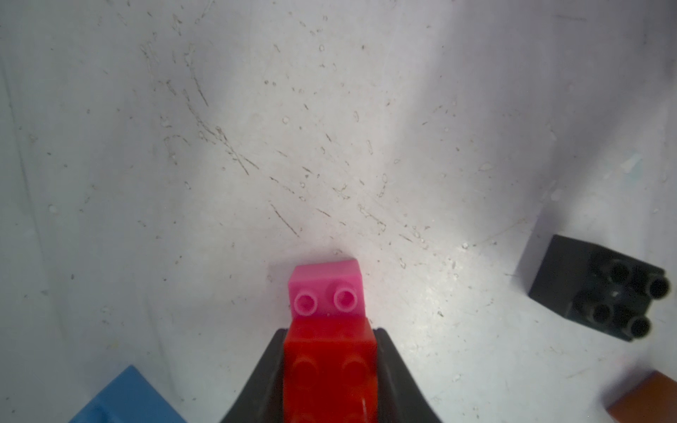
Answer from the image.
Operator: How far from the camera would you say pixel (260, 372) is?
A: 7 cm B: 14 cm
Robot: A
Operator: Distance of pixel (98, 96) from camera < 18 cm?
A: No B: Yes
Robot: B
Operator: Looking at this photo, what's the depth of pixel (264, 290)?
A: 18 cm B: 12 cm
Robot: B
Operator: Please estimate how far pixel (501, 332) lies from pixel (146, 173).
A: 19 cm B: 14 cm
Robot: A
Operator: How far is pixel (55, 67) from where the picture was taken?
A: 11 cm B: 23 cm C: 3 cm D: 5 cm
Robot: A
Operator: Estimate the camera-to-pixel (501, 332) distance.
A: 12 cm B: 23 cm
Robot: A
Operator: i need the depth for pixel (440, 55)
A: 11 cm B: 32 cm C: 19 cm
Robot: A
